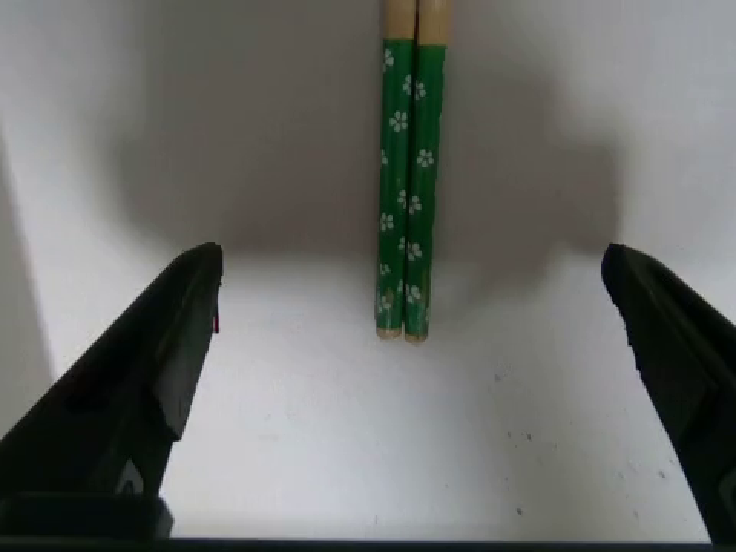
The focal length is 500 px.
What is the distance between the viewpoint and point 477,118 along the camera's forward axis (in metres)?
0.125

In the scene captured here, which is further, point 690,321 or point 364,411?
point 364,411

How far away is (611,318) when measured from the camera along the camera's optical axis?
0.142m

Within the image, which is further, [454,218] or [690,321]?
[454,218]

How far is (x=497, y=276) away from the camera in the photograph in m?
0.139

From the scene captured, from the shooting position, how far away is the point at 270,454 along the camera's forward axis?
16.3cm

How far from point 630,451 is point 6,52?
8.03 inches

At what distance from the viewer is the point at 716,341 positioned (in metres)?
0.089

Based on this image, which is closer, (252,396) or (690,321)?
(690,321)

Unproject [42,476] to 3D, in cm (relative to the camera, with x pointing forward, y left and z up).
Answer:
(6.5, 4.2, -2.6)

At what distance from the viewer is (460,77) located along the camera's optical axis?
0.400 feet

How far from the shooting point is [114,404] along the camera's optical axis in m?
0.076

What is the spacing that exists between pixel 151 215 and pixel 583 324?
0.124 m

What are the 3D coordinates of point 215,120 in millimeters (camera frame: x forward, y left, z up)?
(124, 38, 38)

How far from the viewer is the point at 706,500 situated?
8.6 centimetres

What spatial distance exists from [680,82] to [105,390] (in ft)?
0.471

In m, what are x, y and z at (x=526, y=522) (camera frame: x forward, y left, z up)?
(0.170, -0.055, -0.085)

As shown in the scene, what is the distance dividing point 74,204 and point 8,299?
0.033 m

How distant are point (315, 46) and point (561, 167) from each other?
0.069 m

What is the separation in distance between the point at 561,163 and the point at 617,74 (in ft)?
0.081

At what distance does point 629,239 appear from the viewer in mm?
135
